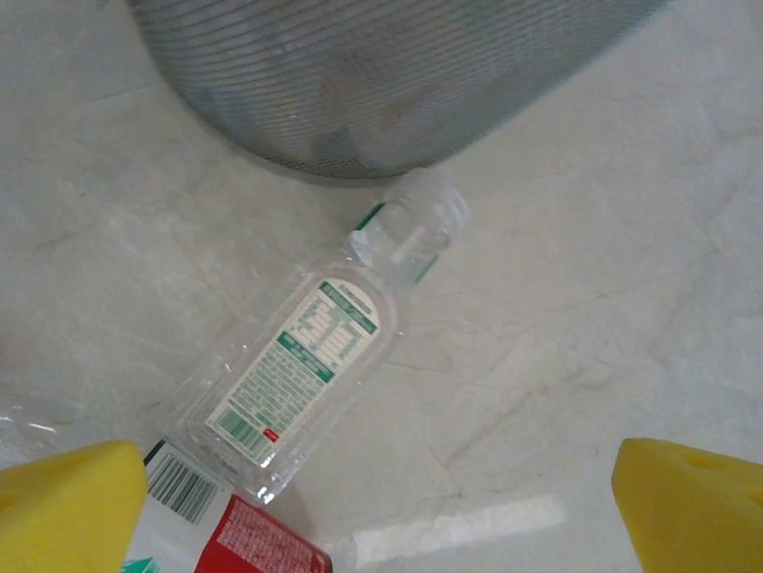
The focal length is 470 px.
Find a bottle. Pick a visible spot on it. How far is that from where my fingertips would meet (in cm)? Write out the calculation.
Where the fingertips would meet: at (378, 465), depth ≈ 9.3 cm
Bottle: at (253, 414), depth ≈ 17.6 cm
Forward = object depth − fingertip depth = 17.6 − 9.3 = 8.3 cm
Right of the fingertips ≈ -4.6 cm
Down from the fingertips ≈ 1.2 cm
Straight-line distance = √(forward² + right² + down²) = √(8.3² + (-4.6)² + 1.2²) = 9.6 cm
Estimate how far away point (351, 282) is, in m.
0.192
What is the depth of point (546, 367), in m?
0.275
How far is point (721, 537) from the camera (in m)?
0.066
